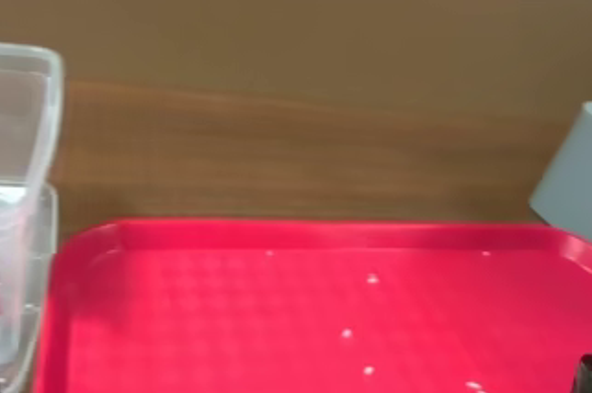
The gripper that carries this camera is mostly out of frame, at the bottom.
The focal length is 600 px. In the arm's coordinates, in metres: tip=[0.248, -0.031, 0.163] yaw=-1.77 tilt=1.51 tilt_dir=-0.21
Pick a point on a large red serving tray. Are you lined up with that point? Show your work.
Large red serving tray: pixel (289, 362)
Going straight down, the gripper lands: below the picture
Error right in the picture ≈ 0.035 m
Error up in the picture ≈ 0.165 m
Picture right, in the arm's axes = (cos(yaw), sin(yaw)) = (cos(-1.77), sin(-1.77)) = (-0.198, -0.980)
Picture up, in the arm's axes = (-sin(yaw), cos(yaw)) = (0.980, -0.198)
Move = error right · picture right + error up · picture up = 0.035 · (-0.198, -0.980) + 0.165 · (0.980, -0.198) = (0.155, -0.067) m
Goal = tip + move = (0.248, -0.031) + (0.155, -0.067) = (0.403, -0.098) m
Distance to move = √(0.155² + (-0.067)²) = 0.169 m
Lined up (within 0.02 m)? 0.169 ≥ 0.02, so no
